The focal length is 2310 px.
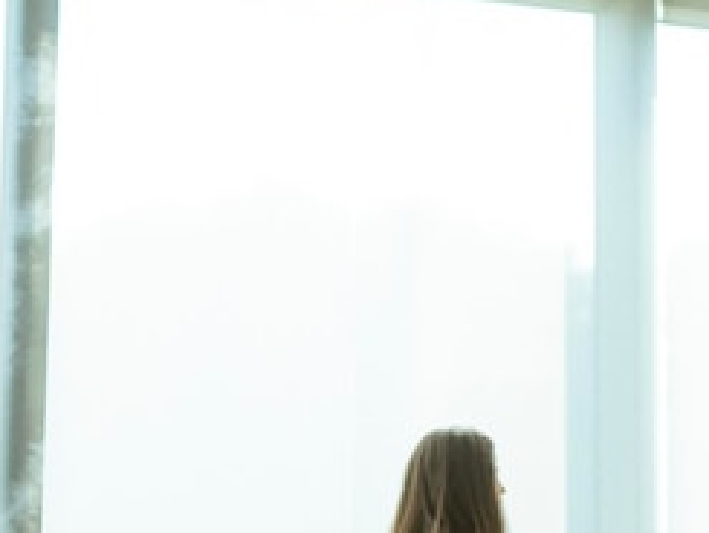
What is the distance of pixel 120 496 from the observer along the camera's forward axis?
5.79 meters

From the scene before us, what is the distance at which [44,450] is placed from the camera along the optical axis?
226 inches

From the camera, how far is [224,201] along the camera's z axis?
602 cm

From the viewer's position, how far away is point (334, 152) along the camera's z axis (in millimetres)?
6162

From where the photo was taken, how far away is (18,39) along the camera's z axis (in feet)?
19.3

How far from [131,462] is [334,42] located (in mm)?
1267

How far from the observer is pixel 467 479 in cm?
491

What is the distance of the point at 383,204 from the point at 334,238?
180mm

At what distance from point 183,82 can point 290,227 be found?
468 mm

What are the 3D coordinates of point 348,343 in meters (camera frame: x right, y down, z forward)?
(-0.02, 0.20, 6.09)

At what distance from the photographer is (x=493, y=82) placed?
251 inches

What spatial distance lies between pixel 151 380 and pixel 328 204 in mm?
693

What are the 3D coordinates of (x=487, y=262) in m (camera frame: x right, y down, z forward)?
(0.36, -0.01, 6.26)

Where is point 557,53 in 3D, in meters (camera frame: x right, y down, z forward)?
(0.57, -0.60, 6.48)

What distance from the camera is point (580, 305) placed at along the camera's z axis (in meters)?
6.35

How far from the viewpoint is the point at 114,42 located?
5981mm

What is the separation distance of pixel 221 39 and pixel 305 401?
3.20ft

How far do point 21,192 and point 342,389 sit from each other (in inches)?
38.7
